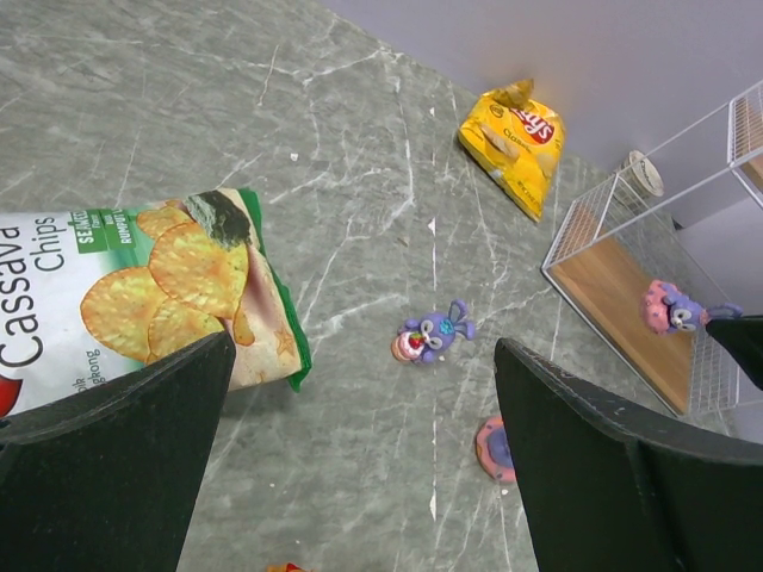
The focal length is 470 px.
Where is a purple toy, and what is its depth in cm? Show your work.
Pixel: (425, 339)
Opposite edges: (424, 316), (439, 354)
Size in pixels = sqrt((439 - 424)^2 + (354 - 316)^2) = 41 px
True size ≈ 3.9 cm
Depth = focal length * true size / size in pixels = 470 * 3.9 / 41 = 44.7 cm
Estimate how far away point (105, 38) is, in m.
0.42
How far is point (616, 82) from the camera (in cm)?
70.7
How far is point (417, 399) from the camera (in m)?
0.44
